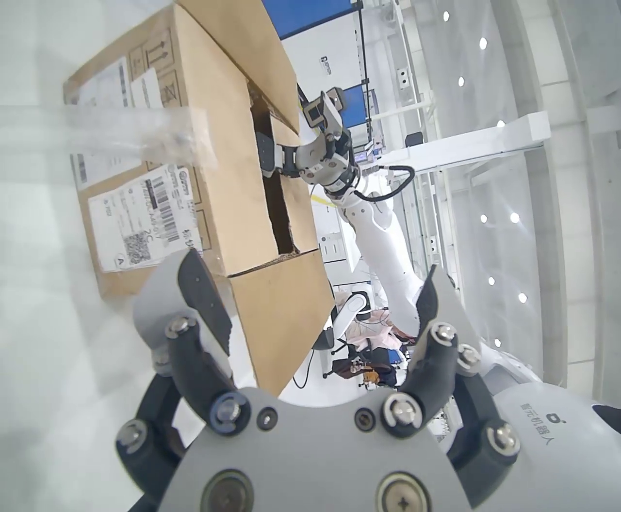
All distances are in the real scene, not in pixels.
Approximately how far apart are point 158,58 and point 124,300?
0.242 m

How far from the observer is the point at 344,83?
348.3 cm

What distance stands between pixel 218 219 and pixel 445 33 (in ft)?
31.604

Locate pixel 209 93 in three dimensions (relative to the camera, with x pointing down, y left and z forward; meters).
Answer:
(-0.148, 0.098, 0.205)

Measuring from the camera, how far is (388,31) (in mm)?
6562

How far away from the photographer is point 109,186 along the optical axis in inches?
8.16

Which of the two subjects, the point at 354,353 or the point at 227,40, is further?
the point at 354,353

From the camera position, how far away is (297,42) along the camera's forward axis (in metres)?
2.615

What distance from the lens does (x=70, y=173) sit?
217mm

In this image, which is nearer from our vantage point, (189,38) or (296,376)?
(189,38)

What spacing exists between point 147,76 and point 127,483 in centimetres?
39.3

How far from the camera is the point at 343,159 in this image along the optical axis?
1.053ft

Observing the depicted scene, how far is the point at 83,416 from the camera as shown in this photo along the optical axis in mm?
197

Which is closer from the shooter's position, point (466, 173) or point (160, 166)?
point (160, 166)

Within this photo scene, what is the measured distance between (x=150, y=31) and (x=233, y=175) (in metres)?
0.135

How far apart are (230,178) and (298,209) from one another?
7.97 inches

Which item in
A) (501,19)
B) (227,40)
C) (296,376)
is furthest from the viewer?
(501,19)

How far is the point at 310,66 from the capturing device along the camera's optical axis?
9.974ft

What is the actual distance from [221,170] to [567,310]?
8.245 metres

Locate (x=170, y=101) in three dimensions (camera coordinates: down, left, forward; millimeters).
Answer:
(-127, 120, 182)

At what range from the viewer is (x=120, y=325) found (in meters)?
0.245

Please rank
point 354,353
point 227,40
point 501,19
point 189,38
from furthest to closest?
point 501,19, point 354,353, point 227,40, point 189,38

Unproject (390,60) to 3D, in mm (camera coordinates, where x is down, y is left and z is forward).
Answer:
(-5941, -2233, 6771)
